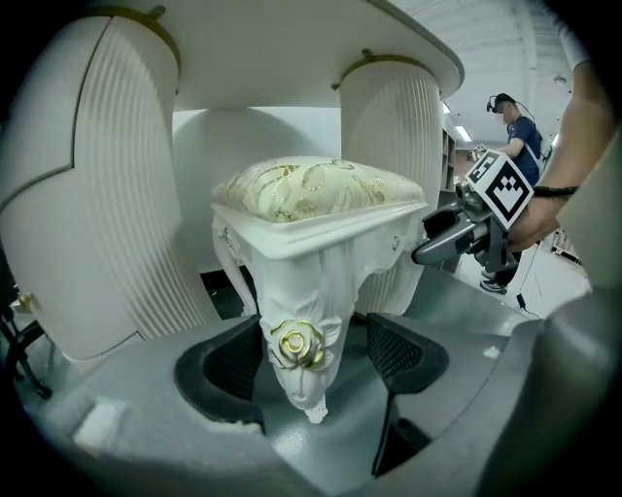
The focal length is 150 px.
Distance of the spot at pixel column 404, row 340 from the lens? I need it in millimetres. 55
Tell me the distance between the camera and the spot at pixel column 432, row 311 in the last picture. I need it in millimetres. 437
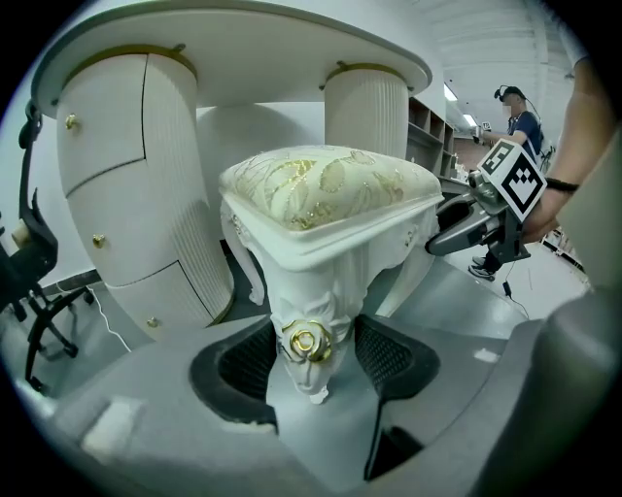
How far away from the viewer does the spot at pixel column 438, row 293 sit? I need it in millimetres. 474
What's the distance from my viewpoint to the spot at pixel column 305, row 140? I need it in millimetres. 670
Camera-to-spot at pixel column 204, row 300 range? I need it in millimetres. 348
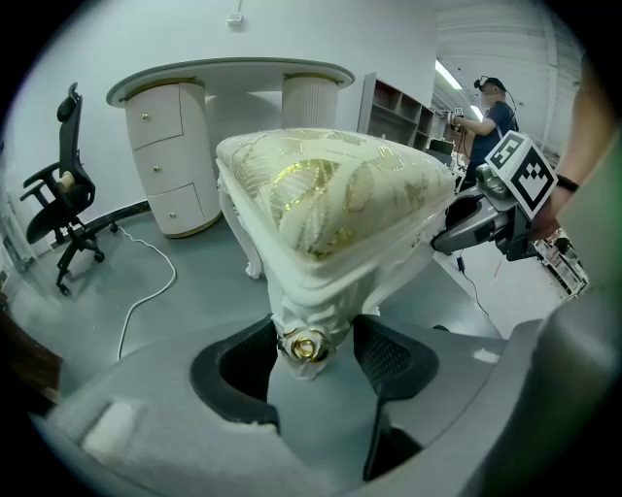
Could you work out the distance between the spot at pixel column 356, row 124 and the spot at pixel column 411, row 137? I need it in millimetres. 638
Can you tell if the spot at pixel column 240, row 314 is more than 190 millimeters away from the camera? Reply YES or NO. YES
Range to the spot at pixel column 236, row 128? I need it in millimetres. 782
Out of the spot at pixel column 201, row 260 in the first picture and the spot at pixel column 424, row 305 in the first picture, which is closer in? spot at pixel column 424, row 305 in the first picture
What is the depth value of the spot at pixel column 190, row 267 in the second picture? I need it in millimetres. 301
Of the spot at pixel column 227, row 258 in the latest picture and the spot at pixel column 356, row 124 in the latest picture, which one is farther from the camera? spot at pixel column 356, row 124 in the latest picture
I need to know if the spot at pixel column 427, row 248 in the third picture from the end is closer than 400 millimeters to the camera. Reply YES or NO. YES
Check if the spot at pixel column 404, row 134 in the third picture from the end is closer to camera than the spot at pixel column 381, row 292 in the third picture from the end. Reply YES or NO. YES
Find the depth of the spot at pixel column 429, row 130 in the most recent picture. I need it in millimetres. 1096
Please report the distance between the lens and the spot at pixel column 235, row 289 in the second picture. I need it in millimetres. 531
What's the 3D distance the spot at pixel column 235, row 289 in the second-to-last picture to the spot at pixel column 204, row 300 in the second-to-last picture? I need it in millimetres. 184
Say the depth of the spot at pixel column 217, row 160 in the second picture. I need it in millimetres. 553
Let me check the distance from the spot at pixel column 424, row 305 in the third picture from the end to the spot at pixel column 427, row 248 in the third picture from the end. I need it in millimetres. 460
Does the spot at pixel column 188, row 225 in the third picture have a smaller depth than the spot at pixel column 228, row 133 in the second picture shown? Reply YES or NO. NO
